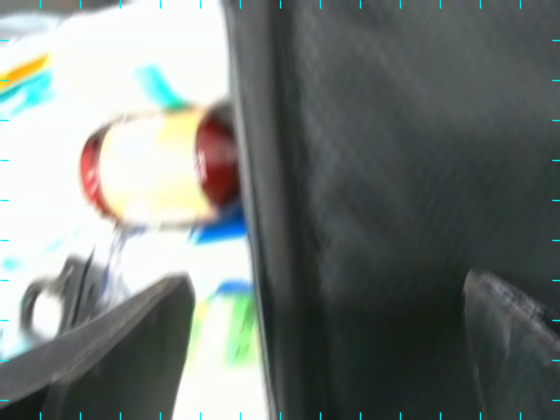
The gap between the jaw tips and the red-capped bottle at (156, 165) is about 98 mm.
